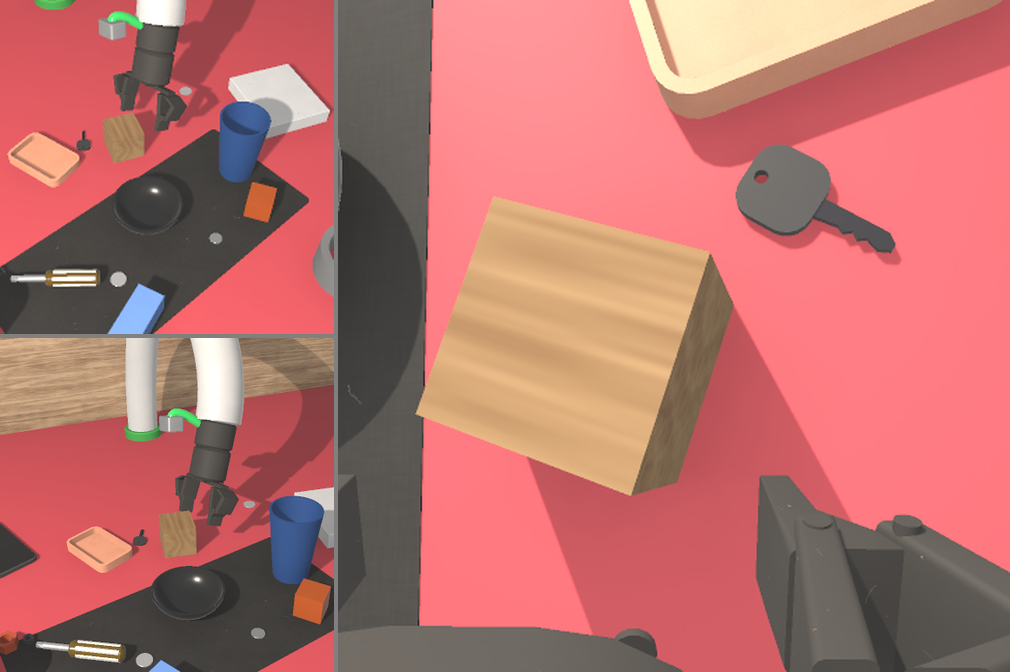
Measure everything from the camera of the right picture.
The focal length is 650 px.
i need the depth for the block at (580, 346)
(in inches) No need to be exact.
About 5 inches
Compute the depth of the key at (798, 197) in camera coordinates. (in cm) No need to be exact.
About 18 centimeters
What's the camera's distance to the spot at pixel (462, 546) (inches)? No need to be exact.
About 7 inches
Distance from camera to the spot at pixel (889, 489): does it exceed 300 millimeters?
No
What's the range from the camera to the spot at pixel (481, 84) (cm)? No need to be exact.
About 21 centimeters
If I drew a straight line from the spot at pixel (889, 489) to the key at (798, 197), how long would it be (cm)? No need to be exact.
About 8 centimeters
